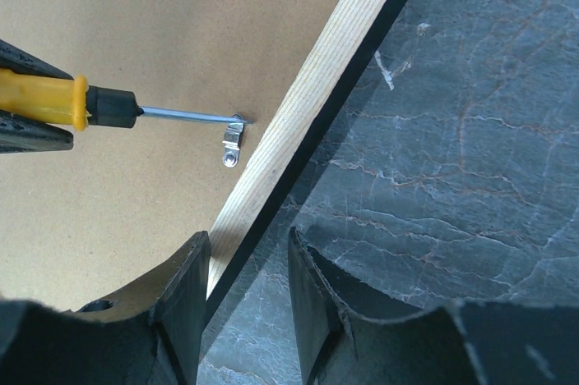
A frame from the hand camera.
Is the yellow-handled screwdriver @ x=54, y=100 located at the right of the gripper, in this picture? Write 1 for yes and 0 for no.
0
